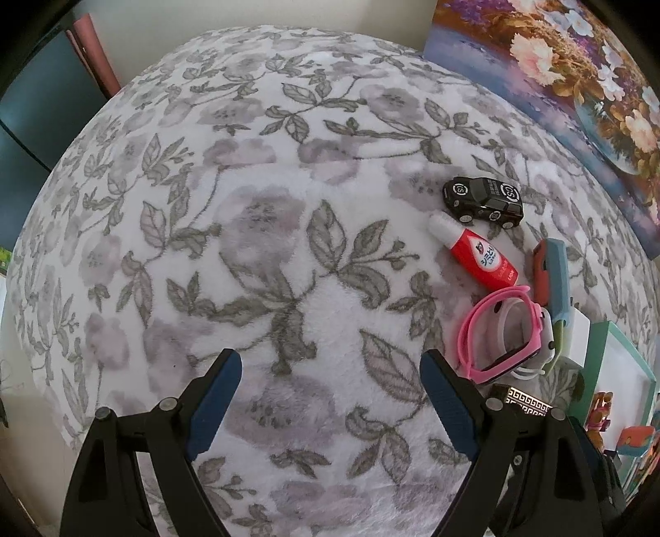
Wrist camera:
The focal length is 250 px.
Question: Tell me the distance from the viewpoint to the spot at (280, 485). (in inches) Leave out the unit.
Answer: 5

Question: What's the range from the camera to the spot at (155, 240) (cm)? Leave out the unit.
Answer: 17

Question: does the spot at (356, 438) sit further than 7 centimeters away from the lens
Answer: Yes

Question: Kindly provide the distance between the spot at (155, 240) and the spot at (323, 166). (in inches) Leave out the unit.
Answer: 6

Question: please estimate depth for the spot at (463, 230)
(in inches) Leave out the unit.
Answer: 6

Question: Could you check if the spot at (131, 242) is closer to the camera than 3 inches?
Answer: No

